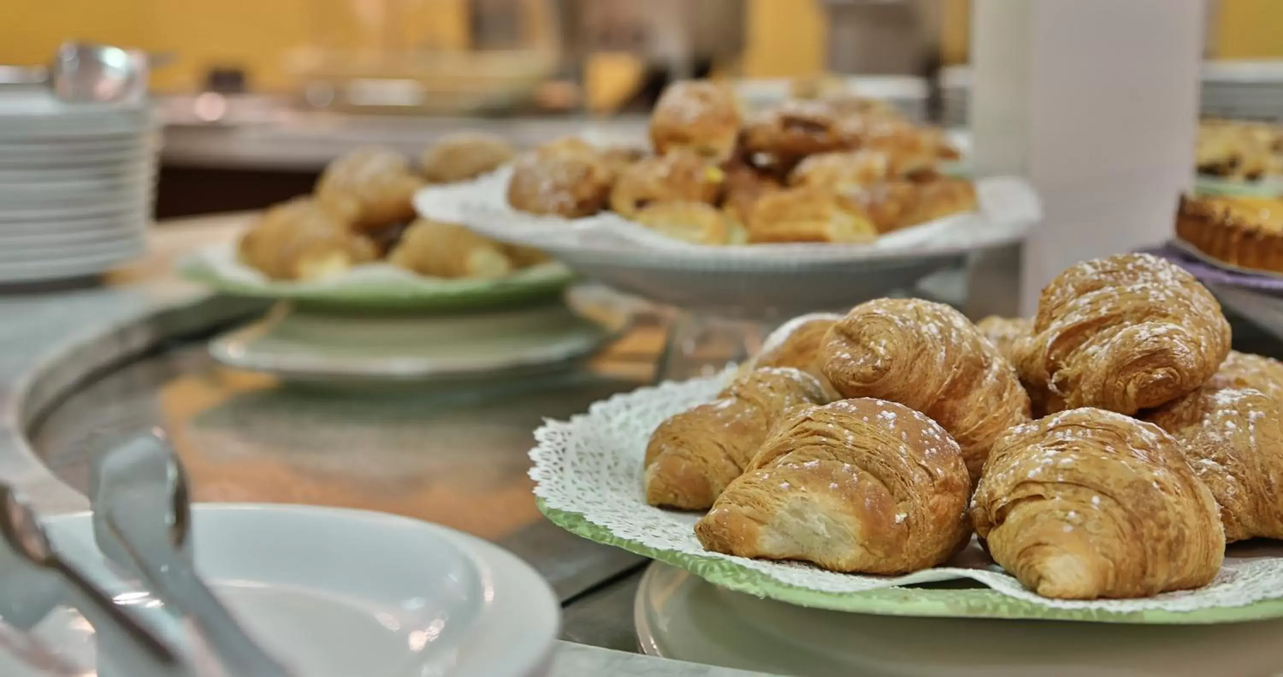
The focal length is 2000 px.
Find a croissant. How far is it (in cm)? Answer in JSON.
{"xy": [847, 492], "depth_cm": 75.6}
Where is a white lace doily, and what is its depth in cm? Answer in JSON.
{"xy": [635, 238], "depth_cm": 107.3}
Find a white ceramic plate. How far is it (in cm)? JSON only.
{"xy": [413, 346], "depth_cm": 121.1}
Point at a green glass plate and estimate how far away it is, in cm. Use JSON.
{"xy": [386, 286], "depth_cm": 121.5}
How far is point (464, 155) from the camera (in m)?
1.349
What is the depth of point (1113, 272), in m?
0.830
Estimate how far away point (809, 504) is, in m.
0.757
